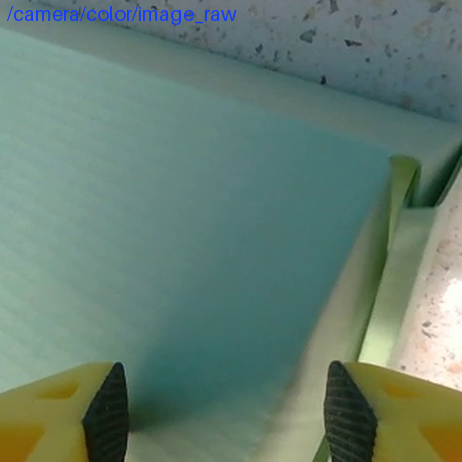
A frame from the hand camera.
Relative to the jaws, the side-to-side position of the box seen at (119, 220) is 2.3 cm left.
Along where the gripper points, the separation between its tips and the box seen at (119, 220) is 3.4 cm.
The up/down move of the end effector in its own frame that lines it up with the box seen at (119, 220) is 1.3 cm up.
